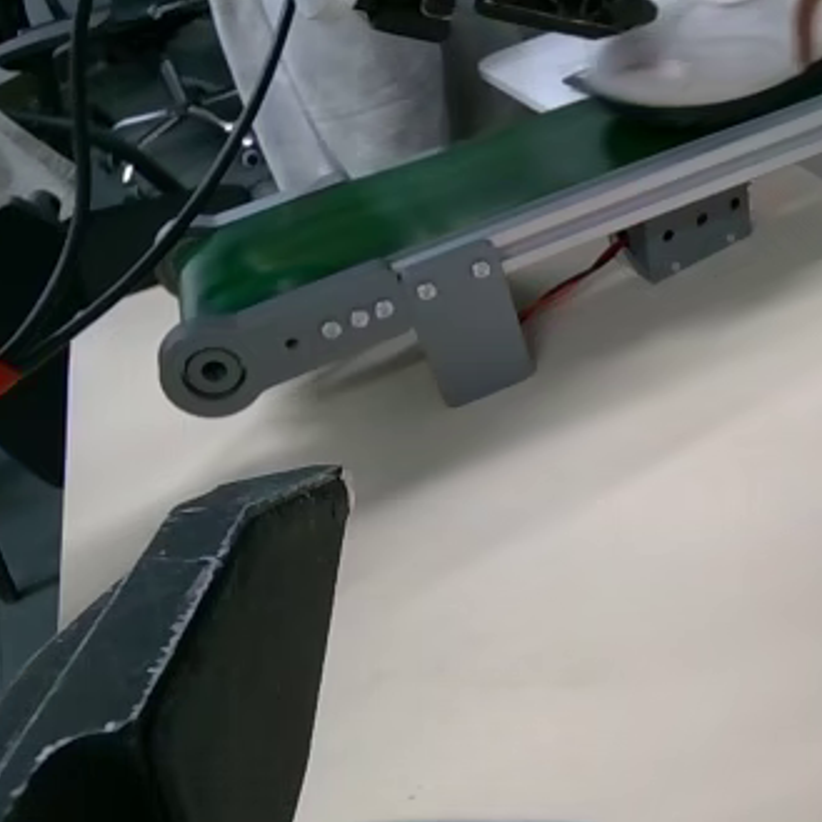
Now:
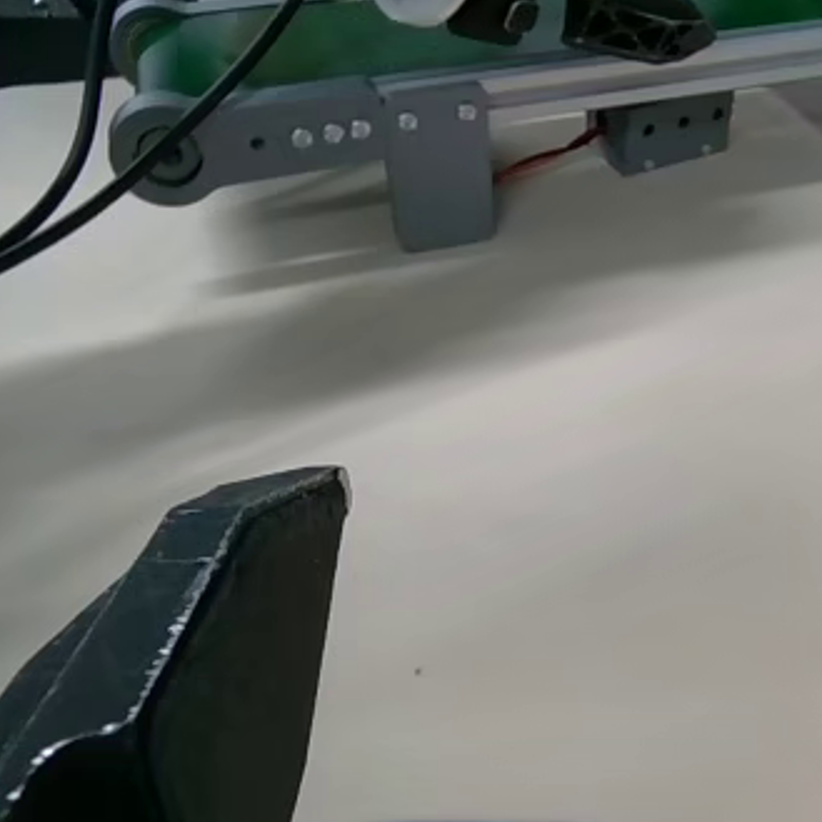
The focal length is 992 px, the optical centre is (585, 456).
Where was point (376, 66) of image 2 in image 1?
[390, 247]
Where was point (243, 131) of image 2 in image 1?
[277, 335]
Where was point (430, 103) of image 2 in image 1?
[445, 268]
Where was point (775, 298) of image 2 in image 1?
[817, 386]
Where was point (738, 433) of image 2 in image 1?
[794, 543]
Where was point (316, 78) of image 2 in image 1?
[335, 268]
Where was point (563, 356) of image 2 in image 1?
[612, 488]
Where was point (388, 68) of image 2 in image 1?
[401, 246]
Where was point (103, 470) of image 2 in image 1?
hidden
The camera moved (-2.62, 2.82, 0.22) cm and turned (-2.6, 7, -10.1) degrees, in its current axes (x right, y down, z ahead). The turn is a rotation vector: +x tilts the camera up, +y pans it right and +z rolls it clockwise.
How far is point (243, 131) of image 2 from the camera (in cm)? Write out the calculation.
In image 1: (277, 335)
Lens distortion: small
Corrected for the turn = (277, 335) rotated by (2.6, -7, 10.1) degrees = (168, 216)
Parallax in y = 216 - 131 = 85 px
Pixels from centre = 216 - 456 = -240 px
Depth = (focal length * move down - pixels from centre * move ahead) / parallax = (992 * 2.82 - (-240) * 0.22) / 85 = (2797.44 - (-52.8)) / 85 = 2850.24 / 85 = 33.5 cm
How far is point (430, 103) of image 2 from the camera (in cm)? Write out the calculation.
In image 1: (445, 268)
Lens distortion: small
Corrected for the turn = (445, 268) rotated by (2.6, -7, 10.1) degrees = (358, 183)
Parallax in y = 183 - 103 = 80 px
Pixels from centre = 183 - 456 = -273 px
Depth = (focal length * move down - pixels from centre * move ahead) / parallax = (992 * 2.82 - (-273) * 0.22) / 80 = (2797.44 - (-60.06)) / 80 = 2857.5 / 80 = 35.7 cm
